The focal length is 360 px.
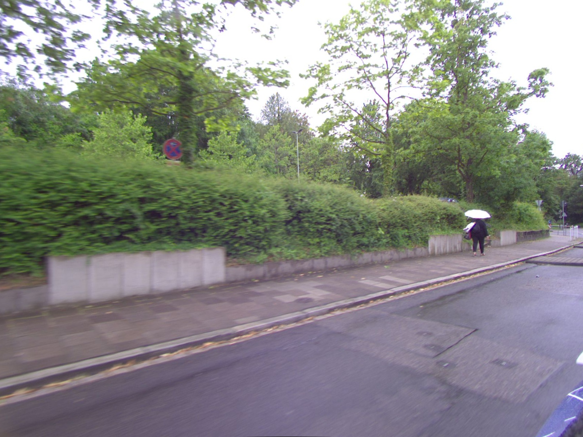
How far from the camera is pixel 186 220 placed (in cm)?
687

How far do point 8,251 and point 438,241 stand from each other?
41.6 ft

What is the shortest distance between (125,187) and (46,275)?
176 centimetres

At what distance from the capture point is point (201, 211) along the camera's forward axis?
23.1ft

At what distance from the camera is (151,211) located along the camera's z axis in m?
6.75

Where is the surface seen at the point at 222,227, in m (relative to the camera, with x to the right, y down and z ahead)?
(-1.43, 0.18, 7.53)

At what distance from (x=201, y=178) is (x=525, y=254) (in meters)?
12.9

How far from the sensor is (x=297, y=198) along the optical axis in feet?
32.7

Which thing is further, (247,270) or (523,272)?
(523,272)

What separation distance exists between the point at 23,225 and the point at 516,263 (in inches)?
526

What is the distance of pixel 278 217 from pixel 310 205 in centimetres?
154

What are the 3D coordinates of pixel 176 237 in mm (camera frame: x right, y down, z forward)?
(-2237, 356, 7044)

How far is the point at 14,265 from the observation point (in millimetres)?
5240

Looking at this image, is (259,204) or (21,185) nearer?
(21,185)

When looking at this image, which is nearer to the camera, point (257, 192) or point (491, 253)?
point (257, 192)

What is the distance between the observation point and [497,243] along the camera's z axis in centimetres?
1800

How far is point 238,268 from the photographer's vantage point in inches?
295

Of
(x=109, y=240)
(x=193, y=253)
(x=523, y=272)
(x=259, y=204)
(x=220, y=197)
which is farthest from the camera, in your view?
(x=523, y=272)

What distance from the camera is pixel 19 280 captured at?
519cm

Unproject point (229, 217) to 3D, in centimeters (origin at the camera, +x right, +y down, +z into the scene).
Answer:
(-134, -1, 784)

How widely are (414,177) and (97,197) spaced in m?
43.4

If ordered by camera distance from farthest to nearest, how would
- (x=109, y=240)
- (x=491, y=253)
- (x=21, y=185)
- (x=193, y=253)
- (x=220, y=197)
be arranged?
(x=491, y=253)
(x=220, y=197)
(x=193, y=253)
(x=109, y=240)
(x=21, y=185)

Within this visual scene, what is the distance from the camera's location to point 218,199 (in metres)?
7.53
